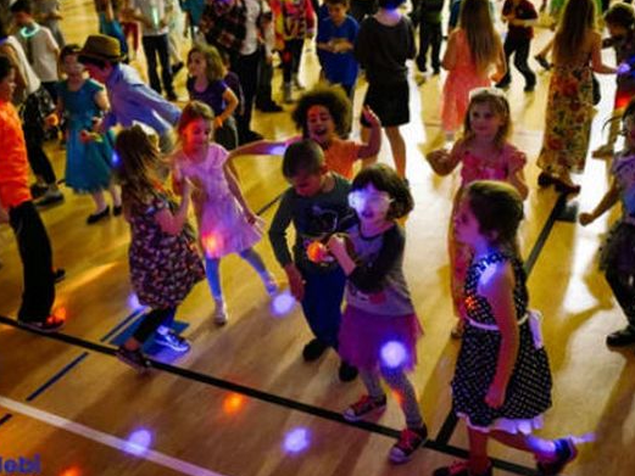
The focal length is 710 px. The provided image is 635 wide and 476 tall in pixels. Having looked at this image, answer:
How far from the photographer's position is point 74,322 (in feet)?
13.9

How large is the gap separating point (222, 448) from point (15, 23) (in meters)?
4.95

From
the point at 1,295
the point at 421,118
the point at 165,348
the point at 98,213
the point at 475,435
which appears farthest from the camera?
the point at 421,118

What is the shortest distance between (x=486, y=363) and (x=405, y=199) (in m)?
0.67

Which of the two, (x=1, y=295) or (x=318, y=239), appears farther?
(x=1, y=295)

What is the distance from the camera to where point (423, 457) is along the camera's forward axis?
3.02 m

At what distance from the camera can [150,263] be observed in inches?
136

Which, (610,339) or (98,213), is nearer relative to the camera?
(610,339)

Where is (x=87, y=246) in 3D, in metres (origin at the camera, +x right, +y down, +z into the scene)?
(-1.65, 0.06, 5.08)

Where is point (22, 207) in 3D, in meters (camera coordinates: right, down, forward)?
(-1.59, -0.16, 3.81)

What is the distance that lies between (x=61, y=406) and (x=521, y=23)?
5.51 metres

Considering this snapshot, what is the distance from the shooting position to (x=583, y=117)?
489 centimetres

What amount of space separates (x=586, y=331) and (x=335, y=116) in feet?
5.63

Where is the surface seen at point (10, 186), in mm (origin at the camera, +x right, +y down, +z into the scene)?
(-1624, -271, 3733)

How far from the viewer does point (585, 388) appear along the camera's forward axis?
3.32 meters

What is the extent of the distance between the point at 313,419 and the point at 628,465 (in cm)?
133

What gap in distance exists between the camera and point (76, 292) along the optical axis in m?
4.52

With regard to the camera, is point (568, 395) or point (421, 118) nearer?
point (568, 395)

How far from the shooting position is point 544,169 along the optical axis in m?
5.20

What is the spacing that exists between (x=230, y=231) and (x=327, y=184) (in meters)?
0.97

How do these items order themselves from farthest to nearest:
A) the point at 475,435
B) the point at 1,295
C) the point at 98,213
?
the point at 98,213, the point at 1,295, the point at 475,435

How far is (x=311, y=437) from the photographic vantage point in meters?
3.19

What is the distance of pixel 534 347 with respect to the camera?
8.35 ft
